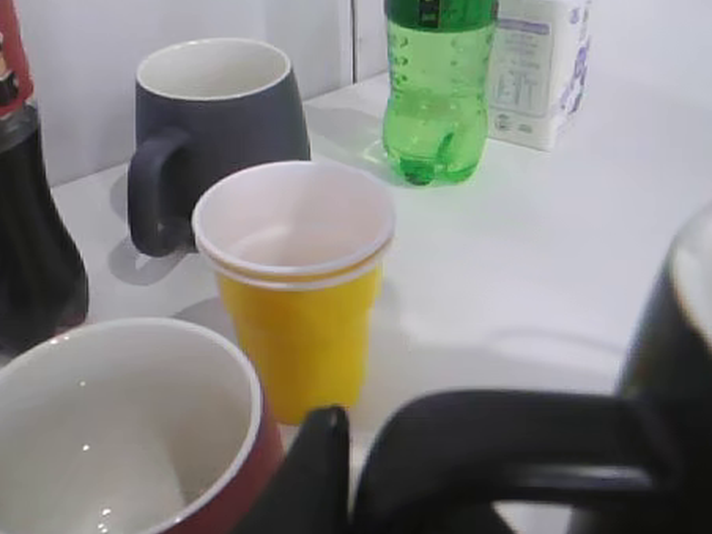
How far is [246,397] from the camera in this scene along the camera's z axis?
21.0 centimetres

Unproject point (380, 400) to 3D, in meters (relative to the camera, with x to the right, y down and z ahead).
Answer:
(0.010, 0.054, 0.311)

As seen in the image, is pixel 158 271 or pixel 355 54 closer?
pixel 158 271

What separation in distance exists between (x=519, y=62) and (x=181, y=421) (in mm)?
311

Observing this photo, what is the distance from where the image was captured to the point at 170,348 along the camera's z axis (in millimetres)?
229

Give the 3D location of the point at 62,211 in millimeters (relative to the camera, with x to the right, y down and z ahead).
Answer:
(-163, -31, 431)

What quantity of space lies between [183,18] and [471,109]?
0.589 ft

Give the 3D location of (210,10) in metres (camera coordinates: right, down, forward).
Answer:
(-0.087, -0.154, 0.464)

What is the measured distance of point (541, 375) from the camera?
321 mm

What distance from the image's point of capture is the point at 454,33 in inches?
15.03

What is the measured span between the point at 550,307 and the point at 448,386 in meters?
0.07

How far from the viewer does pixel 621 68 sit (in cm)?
57.3

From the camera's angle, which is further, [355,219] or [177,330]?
[355,219]

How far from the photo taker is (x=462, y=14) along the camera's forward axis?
0.38 meters

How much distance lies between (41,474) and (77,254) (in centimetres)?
13.1

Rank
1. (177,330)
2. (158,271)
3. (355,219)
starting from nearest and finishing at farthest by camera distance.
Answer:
(177,330)
(355,219)
(158,271)

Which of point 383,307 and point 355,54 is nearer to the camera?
point 383,307

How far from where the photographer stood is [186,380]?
230 mm

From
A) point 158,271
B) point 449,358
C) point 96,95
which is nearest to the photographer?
point 449,358

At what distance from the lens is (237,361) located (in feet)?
0.70

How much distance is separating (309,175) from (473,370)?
4.18 inches

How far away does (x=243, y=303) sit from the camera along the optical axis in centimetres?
26.2

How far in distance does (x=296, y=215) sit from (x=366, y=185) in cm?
3.1
